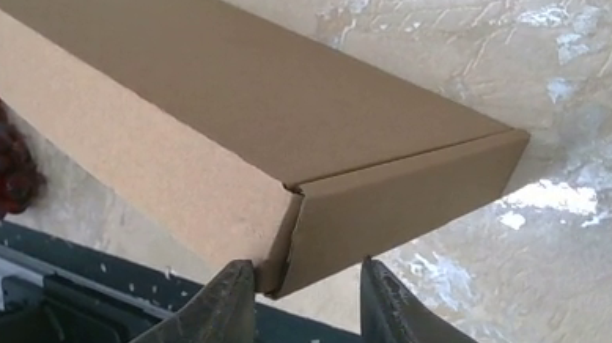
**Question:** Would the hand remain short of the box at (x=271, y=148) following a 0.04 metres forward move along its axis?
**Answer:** no

